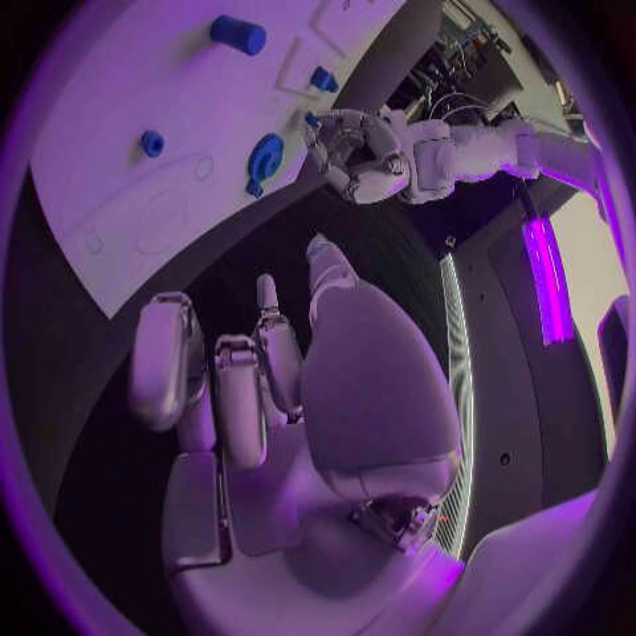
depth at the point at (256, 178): 21.2 cm
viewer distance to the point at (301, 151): 28.3 cm
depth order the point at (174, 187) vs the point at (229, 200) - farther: the point at (229, 200)
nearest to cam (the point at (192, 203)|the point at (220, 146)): the point at (220, 146)
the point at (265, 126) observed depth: 16.5 cm
